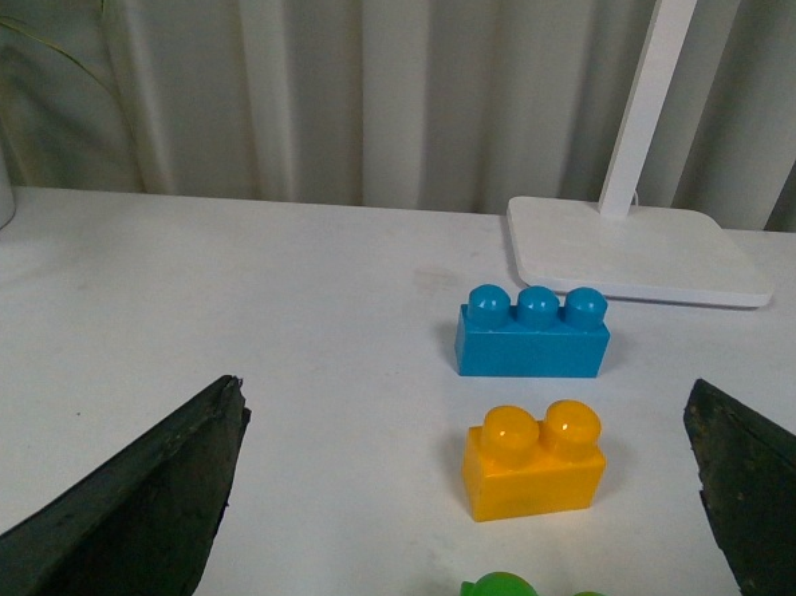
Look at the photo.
<question>To reach the yellow block at pixel x=527, y=466 from the image centre, should the gripper move away from or towards the image's right edge?</question>
<answer>towards</answer>
<question>If you read the image row by row starting at the bottom edge, which of the yellow block at pixel x=527, y=466 or the blue brick at pixel x=534, y=336 comes up first?</question>
<answer>the yellow block</answer>
<question>After applying np.flipud to the image, which would appear higher, the yellow block at pixel x=527, y=466 or the blue brick at pixel x=534, y=336?</question>
<answer>the yellow block</answer>
<question>Would the blue brick at pixel x=534, y=336 mostly fit inside a crop of the image's right half?</question>
<answer>yes</answer>
